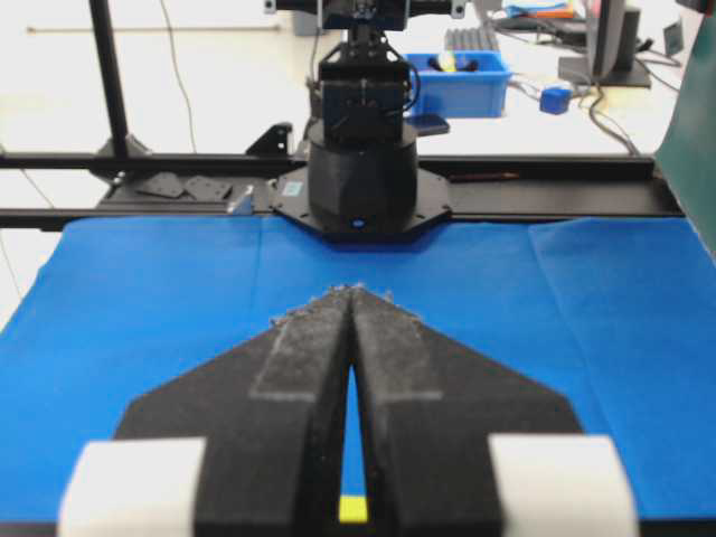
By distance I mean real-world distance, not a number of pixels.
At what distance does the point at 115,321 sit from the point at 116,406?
0.61 meters

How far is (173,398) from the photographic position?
0.09 m

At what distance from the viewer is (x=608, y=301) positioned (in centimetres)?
70.3

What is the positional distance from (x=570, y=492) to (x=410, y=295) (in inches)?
24.71

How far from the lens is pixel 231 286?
714mm

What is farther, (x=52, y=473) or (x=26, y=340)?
(x=26, y=340)

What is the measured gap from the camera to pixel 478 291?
0.71 m

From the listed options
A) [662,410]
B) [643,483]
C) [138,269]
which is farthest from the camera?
[138,269]

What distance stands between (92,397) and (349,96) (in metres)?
0.66

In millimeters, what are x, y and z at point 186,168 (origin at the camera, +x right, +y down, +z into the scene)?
(-218, -145, 950)

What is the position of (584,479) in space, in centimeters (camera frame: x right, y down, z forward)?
(2.4, 2.1, 7.7)

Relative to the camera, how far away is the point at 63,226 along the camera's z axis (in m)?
0.82

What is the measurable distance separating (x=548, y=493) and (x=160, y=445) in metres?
0.04

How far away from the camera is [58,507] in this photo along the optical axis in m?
0.08

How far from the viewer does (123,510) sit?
7.7cm

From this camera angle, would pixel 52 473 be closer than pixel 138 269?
Yes

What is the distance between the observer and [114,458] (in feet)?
0.26
